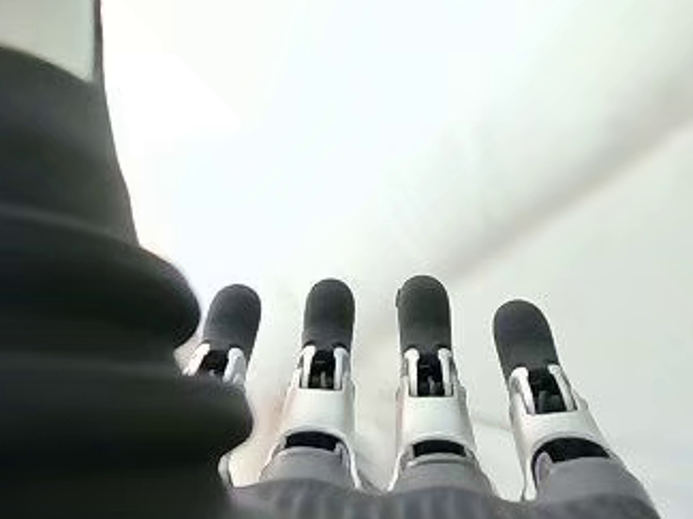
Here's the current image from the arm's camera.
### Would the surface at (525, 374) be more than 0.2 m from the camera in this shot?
no

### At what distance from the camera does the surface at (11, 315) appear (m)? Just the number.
0.053

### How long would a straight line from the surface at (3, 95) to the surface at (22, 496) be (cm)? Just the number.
3.4

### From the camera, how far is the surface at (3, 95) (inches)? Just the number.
2.2

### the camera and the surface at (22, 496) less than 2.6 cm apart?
no

